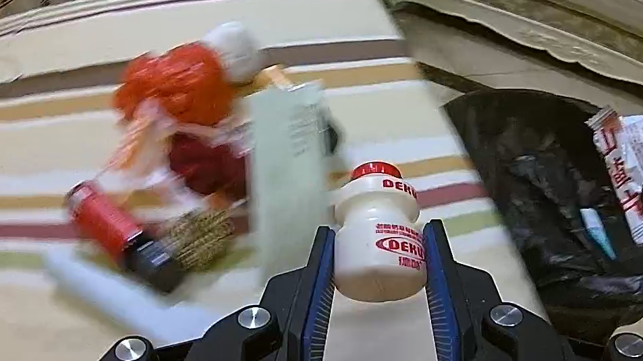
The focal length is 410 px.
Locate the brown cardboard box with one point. I'd need a view that shows the brown cardboard box, and this one doesn't.
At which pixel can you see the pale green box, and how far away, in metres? (289, 176), 0.170 meters
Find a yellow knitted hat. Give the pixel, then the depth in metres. I can't tell, because I don't see any yellow knitted hat.
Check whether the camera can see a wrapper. Yes.
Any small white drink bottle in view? Yes.
